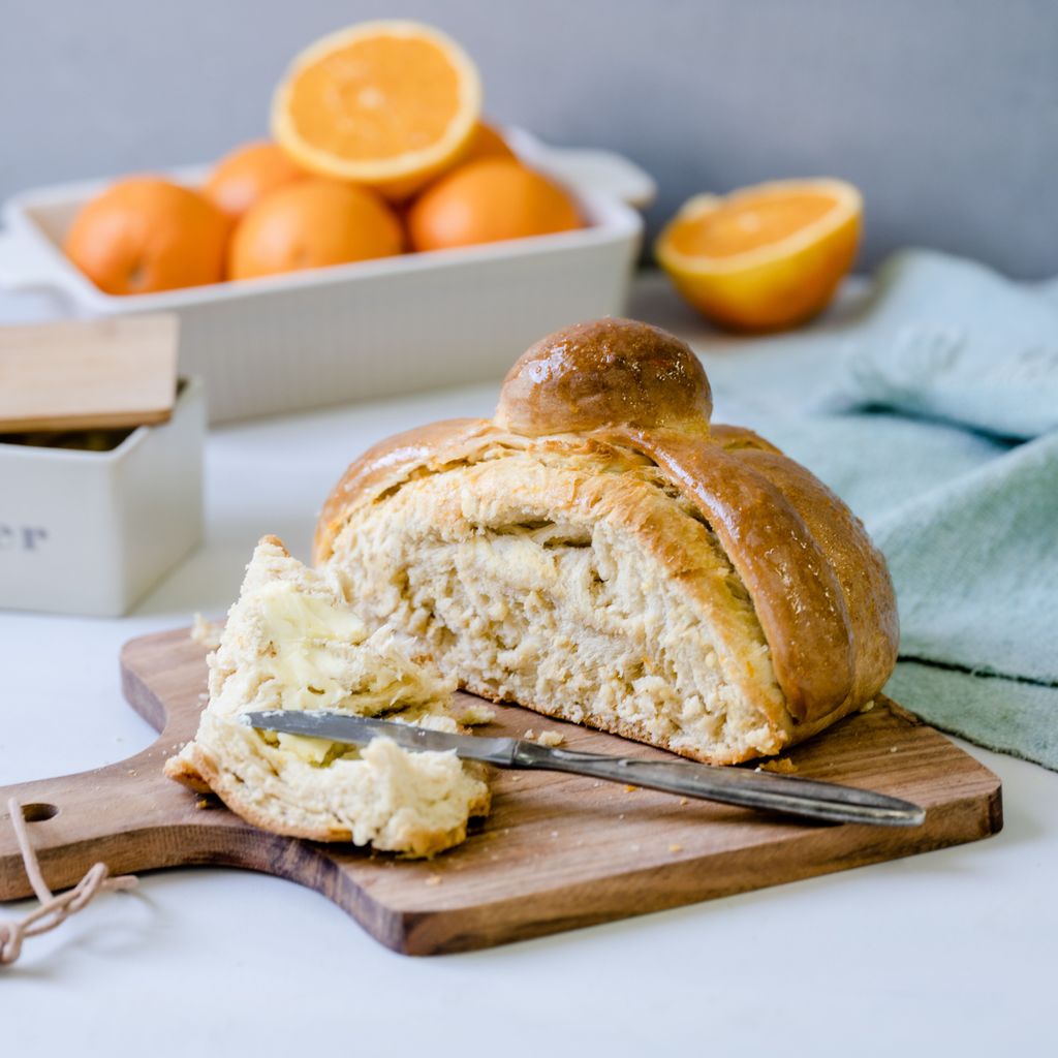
Q: Is the dish handle at <587, 168> set back farther from the camera than the butter knife? Answer yes or no.
A: yes
Q: Has the whole orange at <489, 207> got more than 2 m of space between it and the camera? Answer yes or no.
A: no
Q: How long would a straight line from the butter knife at <615, 768> to the dish handle at <587, 168> be?
A: Somewhere around 0.422 m.
